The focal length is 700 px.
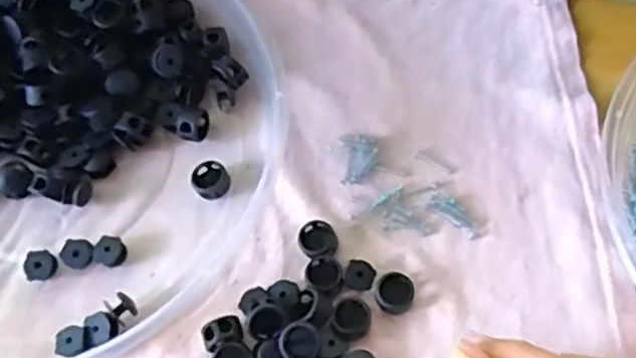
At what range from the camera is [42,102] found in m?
0.352

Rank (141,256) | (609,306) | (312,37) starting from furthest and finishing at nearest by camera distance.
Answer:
(312,37) > (141,256) > (609,306)

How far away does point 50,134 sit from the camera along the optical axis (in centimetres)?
35.1

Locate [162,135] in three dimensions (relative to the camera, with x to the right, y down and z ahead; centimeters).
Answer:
(-7.8, -2.2, 35.9)

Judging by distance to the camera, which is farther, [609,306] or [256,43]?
[256,43]

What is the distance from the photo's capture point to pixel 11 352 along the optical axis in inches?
12.69

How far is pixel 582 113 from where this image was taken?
342 millimetres

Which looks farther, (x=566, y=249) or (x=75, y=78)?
(x=75, y=78)

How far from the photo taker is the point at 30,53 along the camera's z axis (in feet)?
1.181

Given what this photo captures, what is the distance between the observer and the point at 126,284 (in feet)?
1.077

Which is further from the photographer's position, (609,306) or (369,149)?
(369,149)

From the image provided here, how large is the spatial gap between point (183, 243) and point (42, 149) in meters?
0.085

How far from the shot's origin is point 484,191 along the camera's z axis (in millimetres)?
335

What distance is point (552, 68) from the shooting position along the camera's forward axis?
1.169ft

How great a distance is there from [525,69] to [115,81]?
0.210 m

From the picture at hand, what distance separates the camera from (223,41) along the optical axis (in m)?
0.367

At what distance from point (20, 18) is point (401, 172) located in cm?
21.0

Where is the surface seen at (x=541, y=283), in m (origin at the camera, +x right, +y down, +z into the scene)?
(0.101, 0.047, 0.314)

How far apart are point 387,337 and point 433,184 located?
7.6 cm

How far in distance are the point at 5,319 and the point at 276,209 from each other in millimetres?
131

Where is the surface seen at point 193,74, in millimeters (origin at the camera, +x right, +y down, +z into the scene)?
(-64, -54, 366)

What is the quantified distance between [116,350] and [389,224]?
0.134m

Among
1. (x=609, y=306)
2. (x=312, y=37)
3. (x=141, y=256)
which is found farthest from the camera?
(x=312, y=37)
